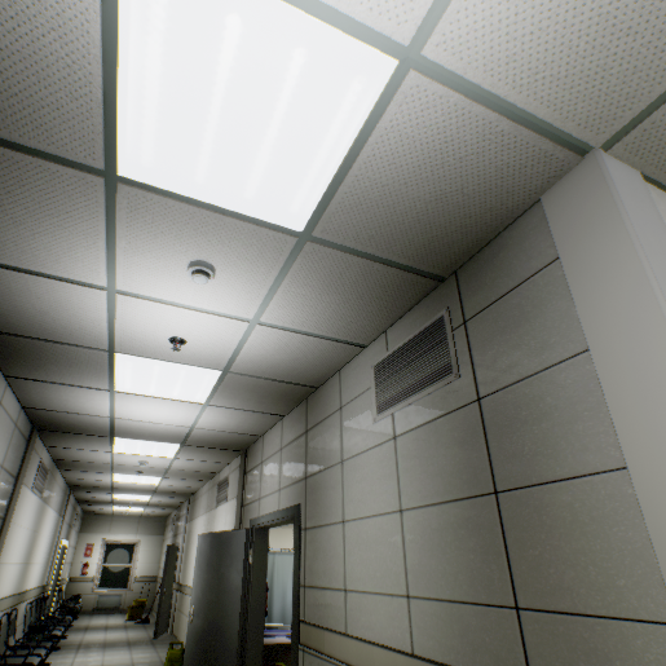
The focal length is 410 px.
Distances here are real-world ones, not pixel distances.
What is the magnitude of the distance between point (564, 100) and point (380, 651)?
3.02 m

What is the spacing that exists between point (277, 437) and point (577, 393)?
4.04 meters

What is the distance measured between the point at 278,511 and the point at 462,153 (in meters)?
4.07

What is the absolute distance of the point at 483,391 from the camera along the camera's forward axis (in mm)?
2253

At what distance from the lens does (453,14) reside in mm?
1489

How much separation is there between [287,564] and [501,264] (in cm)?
734

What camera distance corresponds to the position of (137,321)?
3106 mm

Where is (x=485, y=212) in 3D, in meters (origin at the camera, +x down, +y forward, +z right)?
(-0.62, 2.26, 0.79)

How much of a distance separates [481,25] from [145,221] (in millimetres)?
1743

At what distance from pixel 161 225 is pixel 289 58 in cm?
112

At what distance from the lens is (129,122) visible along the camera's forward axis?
176 centimetres

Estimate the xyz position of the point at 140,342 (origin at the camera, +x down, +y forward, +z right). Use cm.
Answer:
(9, 339, -162)

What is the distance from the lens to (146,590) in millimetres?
14485

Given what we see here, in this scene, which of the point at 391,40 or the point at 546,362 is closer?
the point at 391,40

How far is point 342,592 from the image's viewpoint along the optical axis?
3059 millimetres

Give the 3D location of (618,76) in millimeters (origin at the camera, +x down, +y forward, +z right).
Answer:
(-956, 1688, 1071)

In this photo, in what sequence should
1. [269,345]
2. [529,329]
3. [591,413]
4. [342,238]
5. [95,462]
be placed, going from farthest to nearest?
[95,462]
[269,345]
[342,238]
[529,329]
[591,413]

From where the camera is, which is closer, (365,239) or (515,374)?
(515,374)

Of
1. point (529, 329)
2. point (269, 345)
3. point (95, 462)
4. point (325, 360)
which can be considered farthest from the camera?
point (95, 462)

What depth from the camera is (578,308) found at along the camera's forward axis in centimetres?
183

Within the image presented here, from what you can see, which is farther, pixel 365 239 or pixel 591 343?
pixel 365 239

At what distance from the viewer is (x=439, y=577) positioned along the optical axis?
2.22 m

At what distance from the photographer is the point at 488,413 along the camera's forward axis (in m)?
2.18
